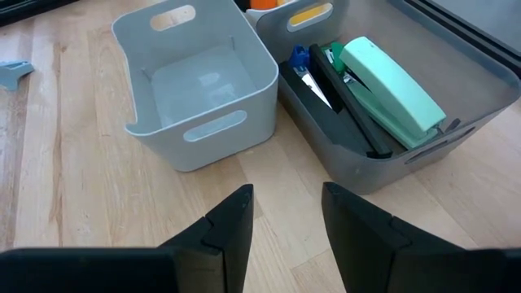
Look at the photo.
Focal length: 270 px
Of the two upright gridlines in a rule-of-thirds overlay, which one, left or right, is closer to the mint-green stapler located at (391,93)?
right

If the gripper must move away from the mint-green stapler located at (391,93), should it shift left or right in this view?
left

